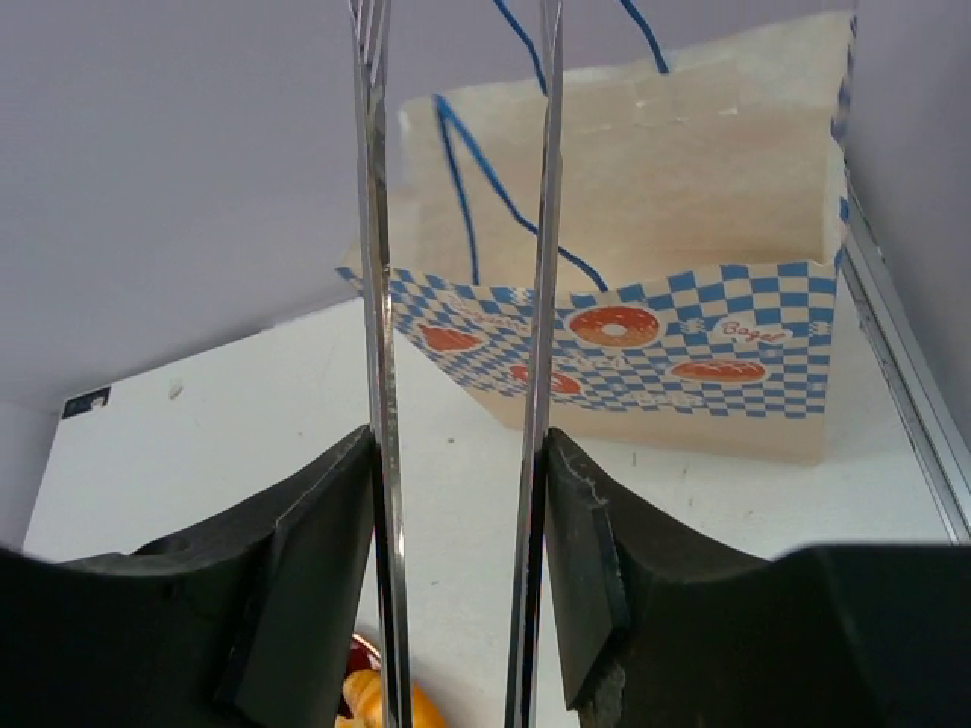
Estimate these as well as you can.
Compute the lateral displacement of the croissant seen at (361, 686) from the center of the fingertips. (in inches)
3.9 inches to the left.
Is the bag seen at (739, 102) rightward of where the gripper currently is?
Yes.
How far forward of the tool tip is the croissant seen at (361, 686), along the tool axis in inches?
1.1 inches.
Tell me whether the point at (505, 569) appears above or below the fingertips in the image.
Below.
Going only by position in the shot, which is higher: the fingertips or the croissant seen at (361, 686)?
The fingertips.
